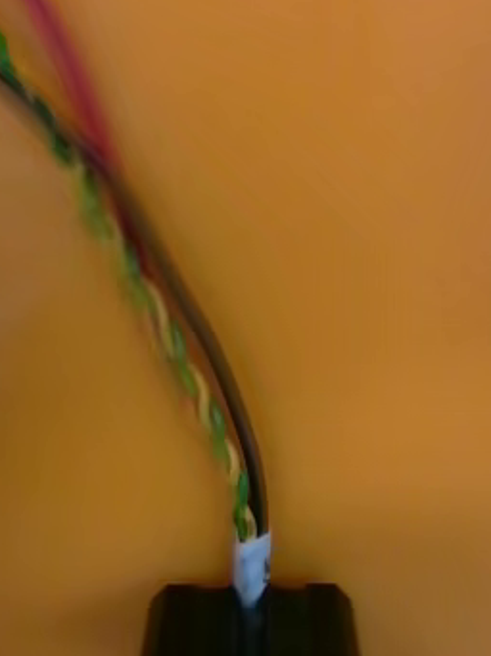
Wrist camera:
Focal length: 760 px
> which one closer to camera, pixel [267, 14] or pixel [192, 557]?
pixel [267, 14]
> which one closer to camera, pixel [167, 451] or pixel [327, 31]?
pixel [327, 31]
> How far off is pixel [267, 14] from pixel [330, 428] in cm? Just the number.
5.0
